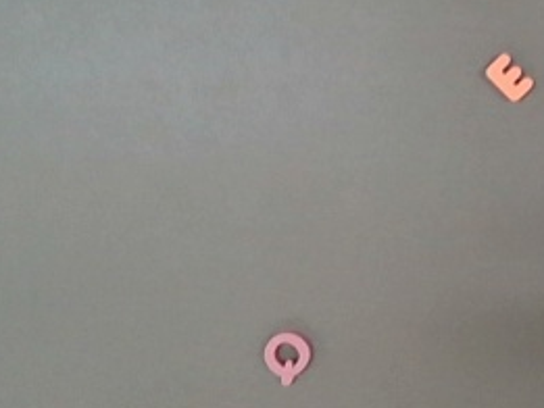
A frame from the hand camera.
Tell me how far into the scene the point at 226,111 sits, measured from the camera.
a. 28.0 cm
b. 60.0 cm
b
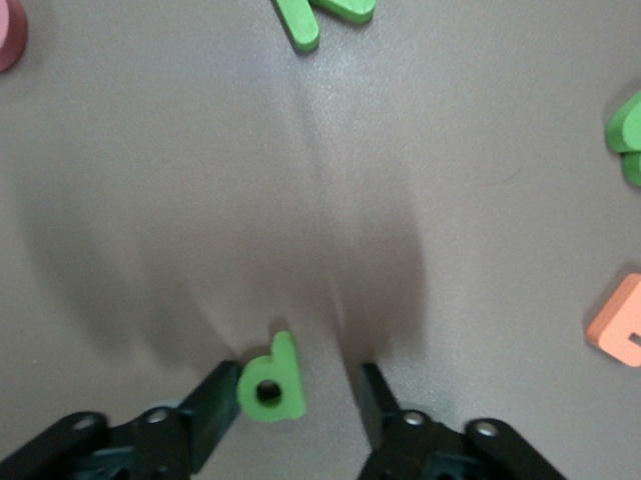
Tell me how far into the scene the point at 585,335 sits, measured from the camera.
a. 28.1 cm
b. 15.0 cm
b
